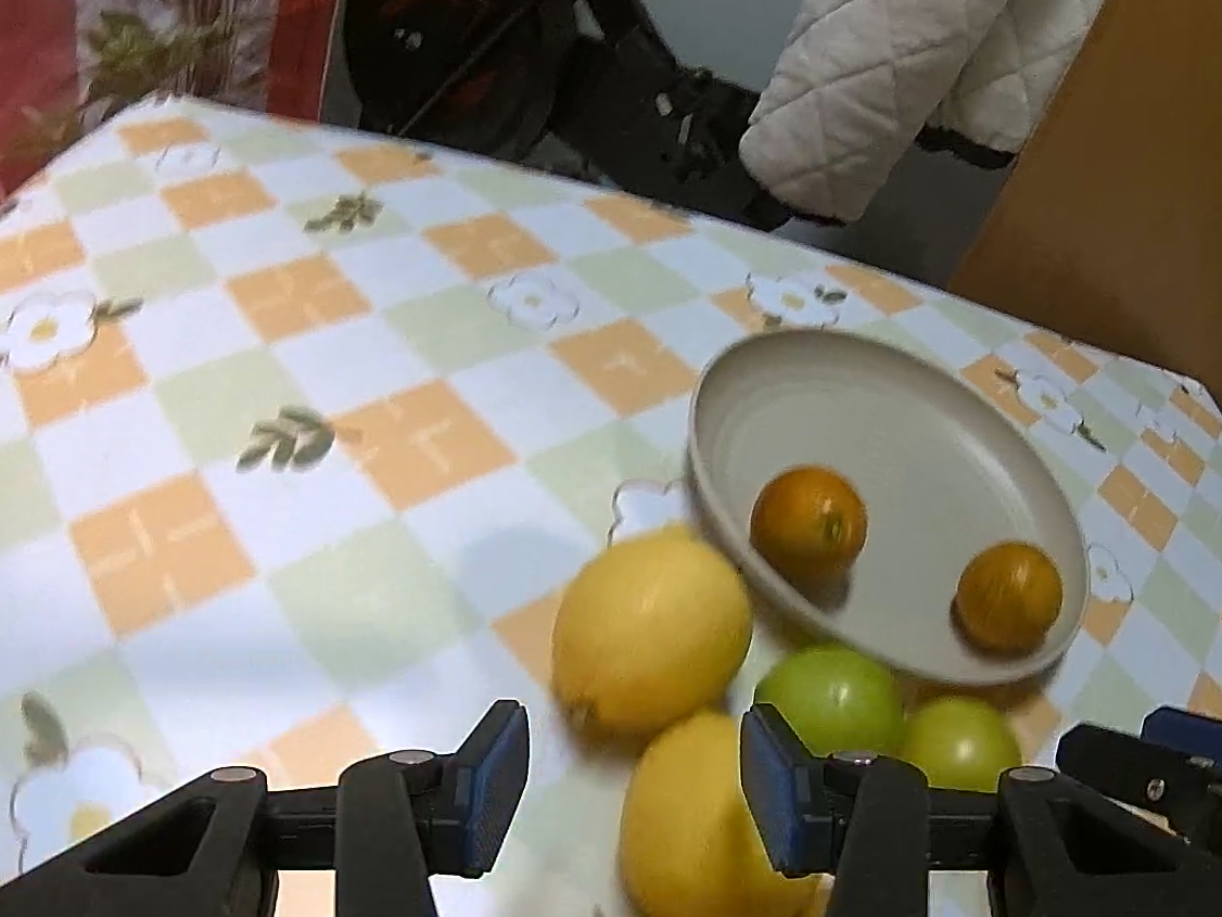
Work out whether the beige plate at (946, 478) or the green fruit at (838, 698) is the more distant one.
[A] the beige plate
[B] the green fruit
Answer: [A]
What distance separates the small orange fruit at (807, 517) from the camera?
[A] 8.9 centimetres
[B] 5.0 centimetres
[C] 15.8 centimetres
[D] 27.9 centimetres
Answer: [D]
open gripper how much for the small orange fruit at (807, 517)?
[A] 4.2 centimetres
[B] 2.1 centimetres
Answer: [A]
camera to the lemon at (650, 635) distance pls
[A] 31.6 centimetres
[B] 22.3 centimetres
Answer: [B]
